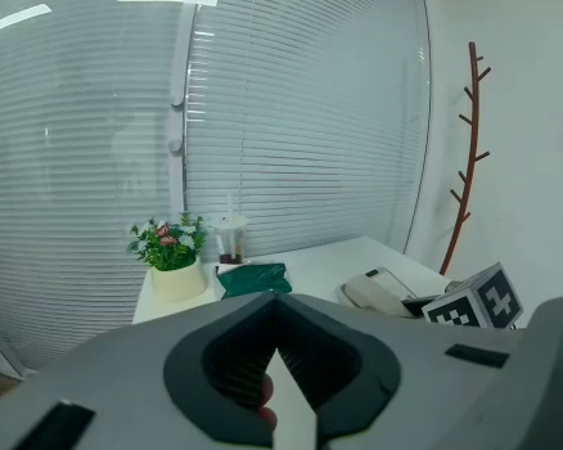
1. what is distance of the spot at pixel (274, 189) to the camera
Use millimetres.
573
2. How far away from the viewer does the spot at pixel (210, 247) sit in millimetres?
516
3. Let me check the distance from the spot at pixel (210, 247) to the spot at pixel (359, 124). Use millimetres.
643
